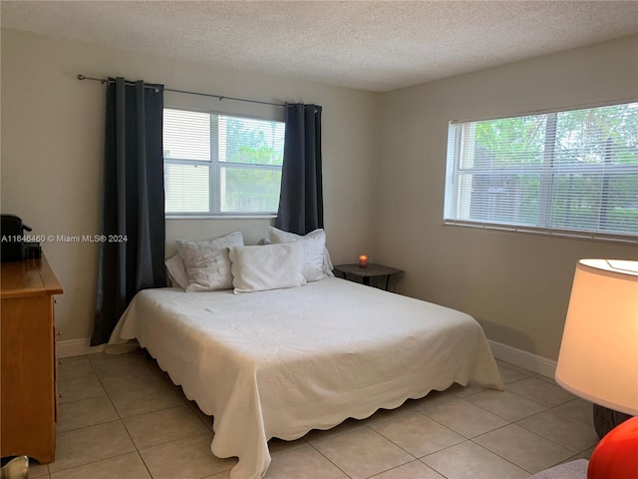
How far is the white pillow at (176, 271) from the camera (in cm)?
379.1
